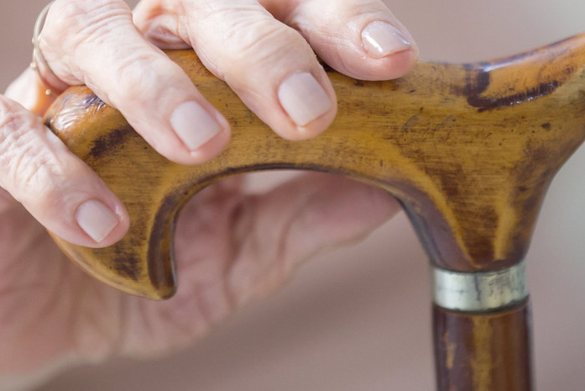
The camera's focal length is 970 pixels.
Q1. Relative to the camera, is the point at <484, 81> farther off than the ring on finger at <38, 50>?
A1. no

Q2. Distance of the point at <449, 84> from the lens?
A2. 18.9cm

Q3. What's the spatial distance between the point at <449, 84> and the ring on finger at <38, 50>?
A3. 9.4cm

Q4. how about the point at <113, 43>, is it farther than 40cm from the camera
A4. no

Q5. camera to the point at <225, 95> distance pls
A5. 19.0cm

